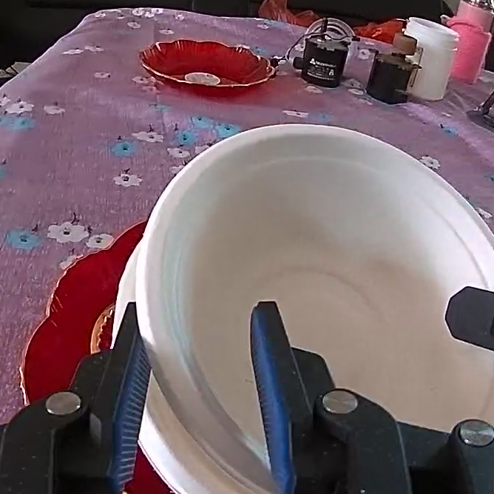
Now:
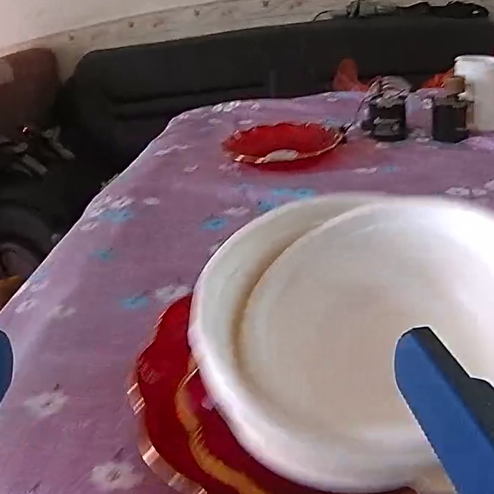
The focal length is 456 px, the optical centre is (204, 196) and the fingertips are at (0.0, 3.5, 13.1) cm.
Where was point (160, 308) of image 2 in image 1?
[53, 251]
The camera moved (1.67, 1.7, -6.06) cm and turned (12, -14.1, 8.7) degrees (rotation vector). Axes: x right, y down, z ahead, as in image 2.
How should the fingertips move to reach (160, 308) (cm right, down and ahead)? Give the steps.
Same point in image 1: (53, 251)
Lens distortion: small
Corrected for the turn = (53, 251) rotated by (-12, 14.1, -8.7) degrees = (183, 361)
Shift in y = 361 - 308 = 53 px
Pixels from centre = 361 - 196 = 165 px
Depth = (focal length · move down - pixels from centre · move ahead) / shift = (456 · 1.7 - 165 · (-6.06)) / 53 = (775.2 - (-999.9)) / 53 = 1775.1 / 53 = 33.5 cm
Right of the camera ≈ -3.4 cm
Down from the camera ≈ 8.5 cm
From the fingertips = (right, down, depth) - fingertips = (-3.4, 8.5, 33.5) - (0.0, 3.5, 13.1) = (-3.4, 5.0, 20.4) cm
If I closed now, would that point be between the fingertips? no
